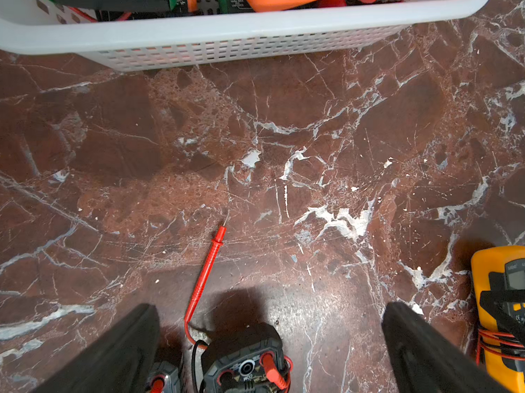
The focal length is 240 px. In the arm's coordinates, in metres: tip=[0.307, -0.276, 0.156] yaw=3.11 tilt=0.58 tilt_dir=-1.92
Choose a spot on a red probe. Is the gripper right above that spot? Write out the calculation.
Red probe: pixel (216, 242)
Going straight down, the gripper lands at: (240, 248)
Error right in the picture: about -0.024 m
Error up in the picture: about 0.008 m
Picture right, in the arm's axes = (cos(yaw), sin(yaw)) = (cos(3.11), sin(3.11)) = (-1.000, 0.032)
Picture up, in the arm's axes = (-sin(yaw), cos(yaw)) = (-0.032, -1.000)
Move = error right * picture right + error up * picture up = -0.024 * (-1.000, 0.032) + 0.008 * (-0.032, -1.000) = (0.024, -0.009) m
Goal = tip + move = (0.307, -0.276) + (0.024, -0.009) = (0.331, -0.285) m
Distance to move = sqrt(0.024^2 + (-0.009)^2) = 0.026 m
Lined up (within 0.02 m)? 0.026 >= 0.02, so no
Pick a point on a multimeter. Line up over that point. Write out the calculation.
Multimeter: pixel (504, 266)
Going straight down, the gripper lands at: (240, 248)
Error right in the picture: about 0.272 m
Error up in the picture: about -0.021 m
Picture right, in the arm's axes = (cos(yaw), sin(yaw)) = (cos(3.11), sin(3.11)) = (-1.000, 0.032)
Picture up, in the arm's axes = (-sin(yaw), cos(yaw)) = (-0.032, -1.000)
Move = error right * picture right + error up * picture up = 0.272 * (-1.000, 0.032) + (-0.021) * (-0.032, -1.000) = (-0.271, 0.030) m
Goal = tip + move = (0.307, -0.276) + (-0.271, 0.030) = (0.036, -0.246) m
Distance to move = sqrt((-0.271)^2 + 0.030^2) = 0.273 m
Lined up before the move (within 0.02 m)? 0.273 >= 0.02, so no
